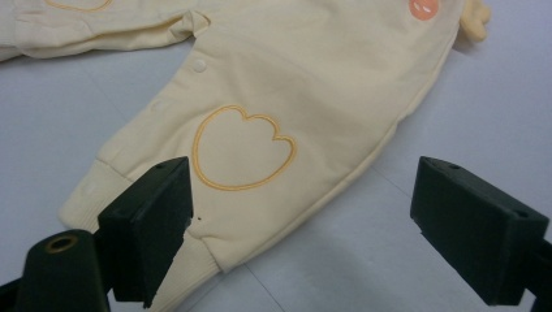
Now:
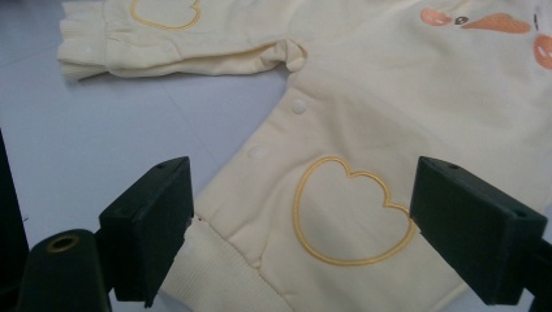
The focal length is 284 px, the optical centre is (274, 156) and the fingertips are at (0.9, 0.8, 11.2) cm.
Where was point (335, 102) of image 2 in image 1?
[231, 58]
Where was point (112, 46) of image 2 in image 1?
[21, 27]
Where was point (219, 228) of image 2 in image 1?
[118, 168]
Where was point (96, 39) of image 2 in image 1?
[5, 22]
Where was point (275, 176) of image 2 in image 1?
[175, 124]
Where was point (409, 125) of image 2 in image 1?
[296, 71]
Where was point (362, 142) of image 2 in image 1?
[256, 90]
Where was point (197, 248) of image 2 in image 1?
[98, 187]
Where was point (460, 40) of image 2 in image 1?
[346, 1]
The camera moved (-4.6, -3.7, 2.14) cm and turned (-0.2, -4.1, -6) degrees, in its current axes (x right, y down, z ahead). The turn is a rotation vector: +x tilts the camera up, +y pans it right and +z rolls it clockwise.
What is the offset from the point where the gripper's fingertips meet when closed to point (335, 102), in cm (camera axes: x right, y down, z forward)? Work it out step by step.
Match in image 1: (231, 58)
Lens distortion: small
Corrected for the turn = (231, 58) rotated by (0.2, 4.1, 6) degrees = (262, 55)
Shift in x = 262 - 335 = -73 px
Pixels from centre = 262 - 274 = -12 px
Depth = (focal length * move right - pixels from centre * move ahead) / shift = (284 * (-4.6) - (-12) * 2.14) / (-73) = (-1306.4 - (-25.68)) / (-73) = -1280.72 / (-73) = 17.5 cm
Right of the camera = (x - centre x) * depth / focal length = (335 - 274) * 17.5 / 284 = 3.8 cm
Down from the camera = (y - centre y) * depth / focal length = (102 - 156) * 17.5 / 284 = -3.3 cm
Offset = (right, down, depth) - fingertips = (3.8, -3.3, 17.5) - (0.9, 0.8, 11.2) = (2.9, -4.1, 6.3) cm
If I closed now, would that point be between the fingertips? no
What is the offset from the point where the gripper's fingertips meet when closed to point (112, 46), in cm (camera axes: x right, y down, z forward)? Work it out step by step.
Match in image 1: (21, 27)
Lens distortion: small
Corrected for the turn = (21, 27) rotated by (0.2, 4.1, 6) degrees = (69, 10)
Shift in x = 69 - 112 = -43 px
Pixels from centre = 69 - 274 = -205 px
Depth = (focal length * move right - pixels from centre * move ahead) / shift = (284 * (-4.6) - (-205) * 2.14) / (-43) = (-1306.4 - (-438.7)) / (-43) = -867.7 / (-43) = 20.2 cm
Right of the camera ≈ -11.6 cm
Down from the camera ≈ -8.0 cm
Offset = (right, down, depth) - fingertips = (-11.6, -8.0, 20.2) - (0.9, 0.8, 11.2) = (-12.5, -8.8, 9.0) cm
If I closed now, would that point be between the fingertips? no
